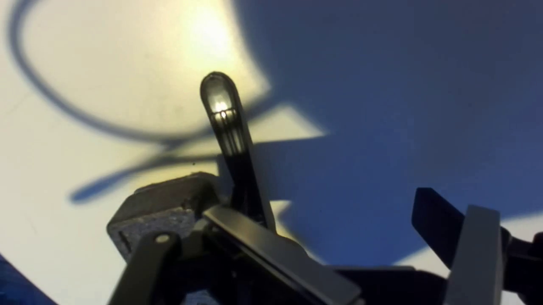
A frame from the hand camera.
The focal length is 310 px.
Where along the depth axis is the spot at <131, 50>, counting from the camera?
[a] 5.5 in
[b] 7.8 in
[a] 5.5 in
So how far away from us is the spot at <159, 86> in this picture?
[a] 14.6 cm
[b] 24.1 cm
[a] 14.6 cm
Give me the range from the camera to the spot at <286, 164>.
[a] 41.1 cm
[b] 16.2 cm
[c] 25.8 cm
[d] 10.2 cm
[b] 16.2 cm
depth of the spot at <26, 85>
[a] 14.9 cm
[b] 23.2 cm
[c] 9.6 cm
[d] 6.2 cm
[a] 14.9 cm
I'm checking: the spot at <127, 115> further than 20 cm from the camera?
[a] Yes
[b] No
[b] No
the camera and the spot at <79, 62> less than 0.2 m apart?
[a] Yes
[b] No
[a] Yes
